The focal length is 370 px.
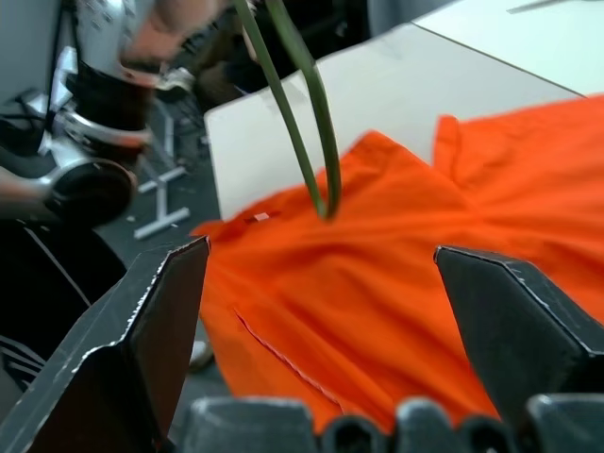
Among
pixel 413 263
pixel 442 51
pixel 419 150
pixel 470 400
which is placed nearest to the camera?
pixel 470 400

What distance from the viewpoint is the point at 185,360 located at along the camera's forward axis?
0.08 meters

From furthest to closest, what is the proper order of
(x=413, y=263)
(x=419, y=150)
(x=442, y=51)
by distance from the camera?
(x=442, y=51)
(x=419, y=150)
(x=413, y=263)

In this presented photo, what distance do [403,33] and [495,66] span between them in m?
0.21

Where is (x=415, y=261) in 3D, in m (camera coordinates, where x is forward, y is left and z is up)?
(0.268, -0.086, -0.027)

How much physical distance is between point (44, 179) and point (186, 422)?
31.1 cm

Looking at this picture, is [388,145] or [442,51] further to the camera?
[442,51]

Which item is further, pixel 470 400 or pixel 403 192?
pixel 403 192

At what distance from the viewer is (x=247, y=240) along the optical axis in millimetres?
333

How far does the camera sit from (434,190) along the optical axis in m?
0.31

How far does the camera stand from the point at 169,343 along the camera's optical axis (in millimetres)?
71

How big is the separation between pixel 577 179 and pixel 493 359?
27.6 cm

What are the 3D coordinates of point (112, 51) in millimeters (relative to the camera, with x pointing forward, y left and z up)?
(259, 129, 121)

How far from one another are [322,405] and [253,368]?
2.04 inches

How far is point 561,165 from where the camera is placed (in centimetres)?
29.8

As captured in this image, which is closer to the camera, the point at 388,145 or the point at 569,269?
the point at 569,269

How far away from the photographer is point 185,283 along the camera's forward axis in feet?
0.27

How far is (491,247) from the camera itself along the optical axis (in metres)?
0.26

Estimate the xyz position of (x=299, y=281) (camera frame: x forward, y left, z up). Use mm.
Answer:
(288, -2, -44)

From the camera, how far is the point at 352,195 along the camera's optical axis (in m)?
0.34

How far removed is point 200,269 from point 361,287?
0.618ft

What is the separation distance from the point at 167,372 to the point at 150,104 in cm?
28.4

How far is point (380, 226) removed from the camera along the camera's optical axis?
1.003 ft
